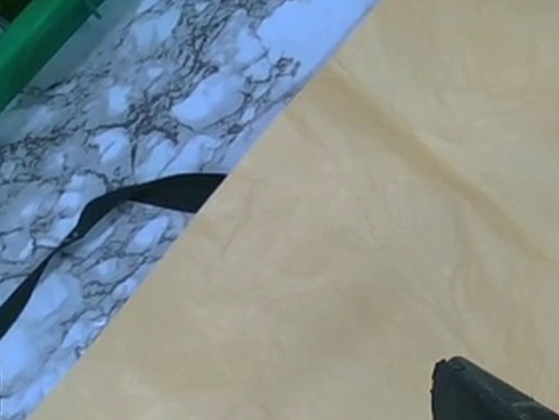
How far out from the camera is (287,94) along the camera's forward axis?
16.05 inches

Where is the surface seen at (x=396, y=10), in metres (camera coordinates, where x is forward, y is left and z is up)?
(0.405, -0.059, 0.100)

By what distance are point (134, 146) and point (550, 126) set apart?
8.29 inches

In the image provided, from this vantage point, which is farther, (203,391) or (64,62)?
(64,62)

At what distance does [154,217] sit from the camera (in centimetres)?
40.2

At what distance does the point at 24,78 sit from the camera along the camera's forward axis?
1.321ft

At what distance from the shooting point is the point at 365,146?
395mm

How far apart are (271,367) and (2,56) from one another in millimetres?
193

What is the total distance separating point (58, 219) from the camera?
403 mm

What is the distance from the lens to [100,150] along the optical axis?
1.334 ft

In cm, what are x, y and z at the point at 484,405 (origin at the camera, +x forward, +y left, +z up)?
(11.8, -3.1, -3.0)

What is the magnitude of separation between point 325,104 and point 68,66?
0.447ft

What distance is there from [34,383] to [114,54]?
17.6 cm

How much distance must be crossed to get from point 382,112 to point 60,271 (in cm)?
18.4

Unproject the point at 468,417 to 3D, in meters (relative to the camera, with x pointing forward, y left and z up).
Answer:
(0.126, -0.031, -0.034)

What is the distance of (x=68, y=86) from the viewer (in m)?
0.41

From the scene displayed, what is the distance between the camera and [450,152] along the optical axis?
396 millimetres

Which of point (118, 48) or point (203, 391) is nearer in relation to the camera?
point (203, 391)

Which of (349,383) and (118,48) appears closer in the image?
(349,383)

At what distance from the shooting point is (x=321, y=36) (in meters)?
0.41

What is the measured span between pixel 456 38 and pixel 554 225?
105mm
